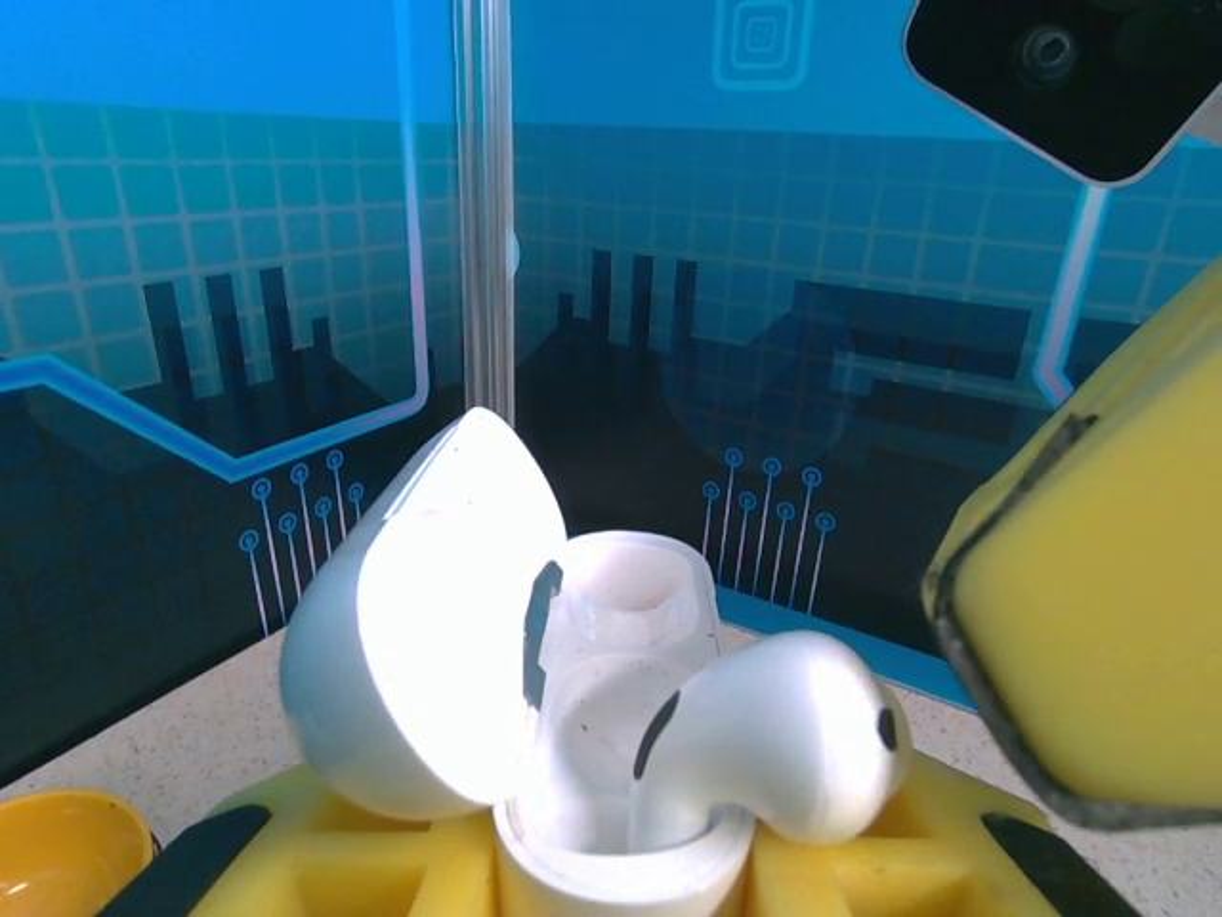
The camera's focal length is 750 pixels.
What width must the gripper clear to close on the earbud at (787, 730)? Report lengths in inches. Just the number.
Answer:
0.5
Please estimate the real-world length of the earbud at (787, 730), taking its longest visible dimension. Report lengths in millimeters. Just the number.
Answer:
20
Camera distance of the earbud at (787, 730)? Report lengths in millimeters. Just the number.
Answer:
49
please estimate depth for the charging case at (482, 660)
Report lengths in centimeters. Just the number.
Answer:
6.0
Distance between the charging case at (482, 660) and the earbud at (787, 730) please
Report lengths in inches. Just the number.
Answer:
1.0
